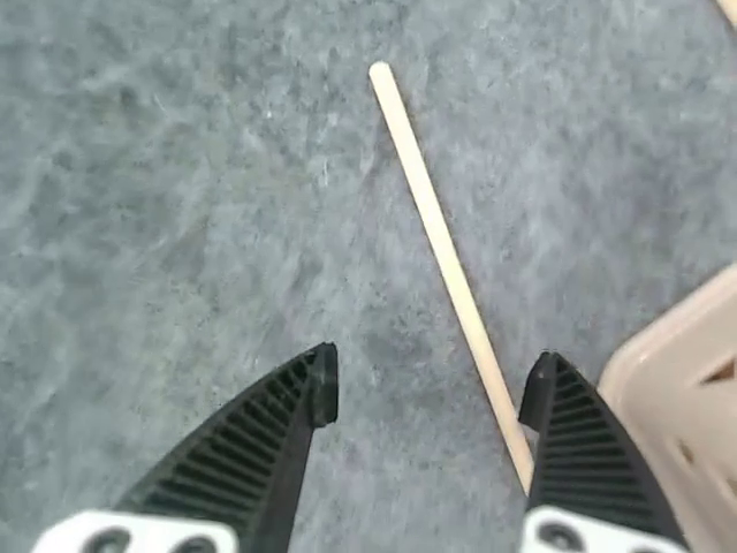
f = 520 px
line length the point at x=197, y=484 to the loose chopstick at pixel x=443, y=259:
88 millimeters
closer to camera (the point at x=197, y=484 vs the point at x=390, y=437):
the point at x=197, y=484
range the point at x=349, y=497 to the point at x=473, y=532:
40 millimeters
estimated depth of the loose chopstick at pixel x=443, y=259:
148 millimeters
lens-to-point at x=96, y=325 distance:
141 millimeters
the point at x=354, y=100 depth (from camera):
141 millimeters
distance the point at x=96, y=325 to the point at x=478, y=388:
108 millimeters
